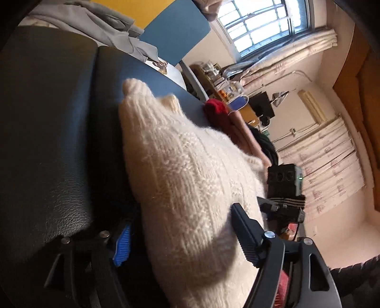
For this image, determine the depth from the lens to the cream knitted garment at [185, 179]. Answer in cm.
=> 10
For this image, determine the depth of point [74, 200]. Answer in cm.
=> 9
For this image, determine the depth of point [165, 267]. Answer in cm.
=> 8
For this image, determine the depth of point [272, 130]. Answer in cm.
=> 262
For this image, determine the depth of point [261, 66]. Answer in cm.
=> 121
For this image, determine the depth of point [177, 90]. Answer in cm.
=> 39
